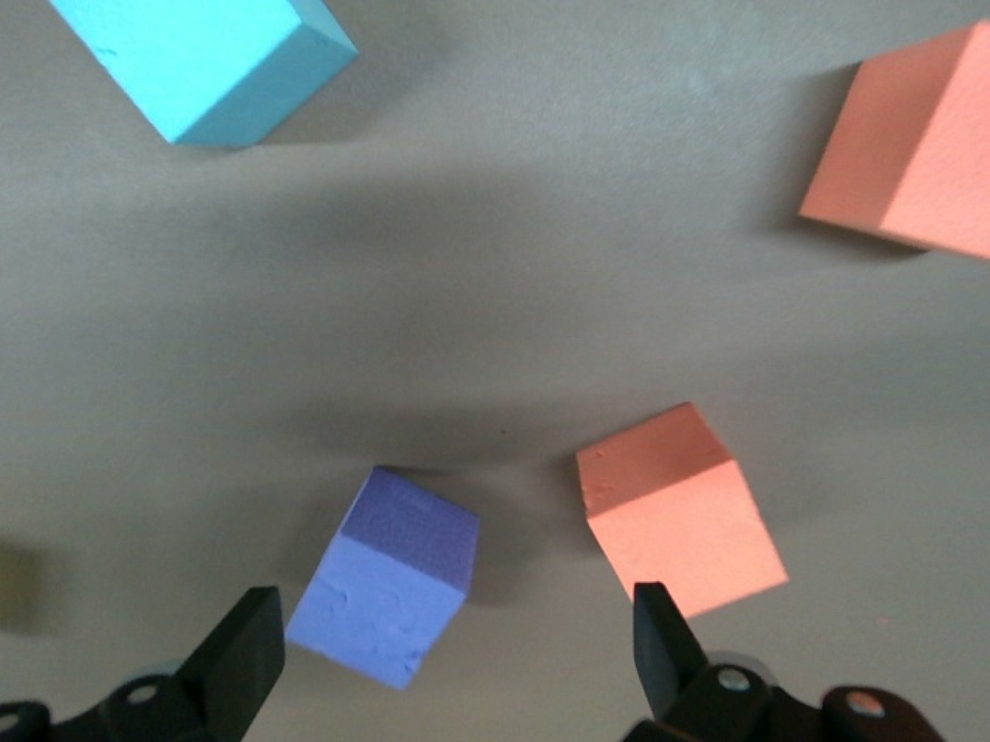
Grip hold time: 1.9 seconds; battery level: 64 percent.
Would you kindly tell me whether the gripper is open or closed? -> The gripper is open, with its two fingers spread apart.
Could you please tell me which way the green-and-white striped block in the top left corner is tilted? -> The block in the top left corner is actually plain light blue, with no stripes, and it is tilted diagonally.
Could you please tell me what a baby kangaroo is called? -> A joey.
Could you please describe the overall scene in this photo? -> Several coloured blocks are spread out on a plain grey surface: two coral-orange, one blue-purple and one light blue that is partly cut off. Two black gripper fingers reach in from the bottom edge. There is also a blurry olive-coloured patch at the left edge.
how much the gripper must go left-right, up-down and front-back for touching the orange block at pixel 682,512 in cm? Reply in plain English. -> 8.1 cm to the right, 0.0 cm up and 6.1 cm forward to reach the orange block at pixel 682,512.
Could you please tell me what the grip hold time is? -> The grip hold time is 1.9 seconds.
